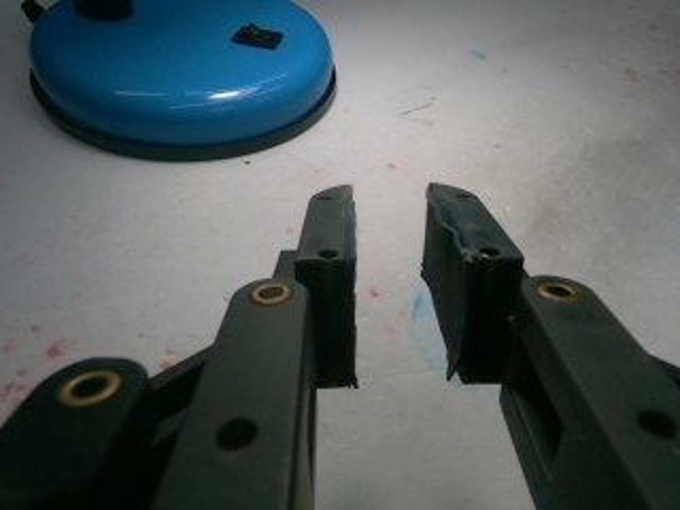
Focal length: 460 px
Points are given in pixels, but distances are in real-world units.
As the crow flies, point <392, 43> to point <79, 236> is 22 cm.
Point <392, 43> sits 29 cm from the camera.
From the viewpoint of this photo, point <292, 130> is 22 cm away.
